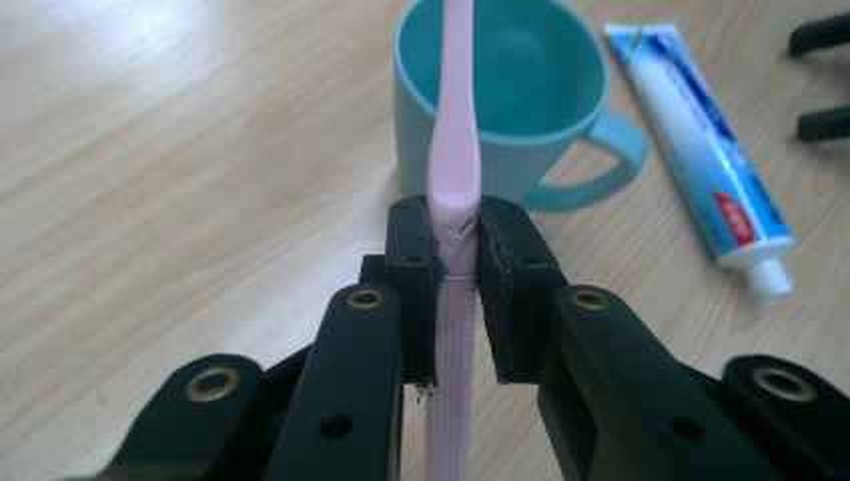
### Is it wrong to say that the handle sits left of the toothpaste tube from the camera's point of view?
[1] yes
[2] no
[2]

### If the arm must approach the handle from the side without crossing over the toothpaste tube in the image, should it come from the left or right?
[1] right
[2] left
[2]

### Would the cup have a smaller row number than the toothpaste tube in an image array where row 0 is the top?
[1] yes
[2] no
[1]

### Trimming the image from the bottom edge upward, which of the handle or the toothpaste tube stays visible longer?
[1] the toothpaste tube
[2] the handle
[2]

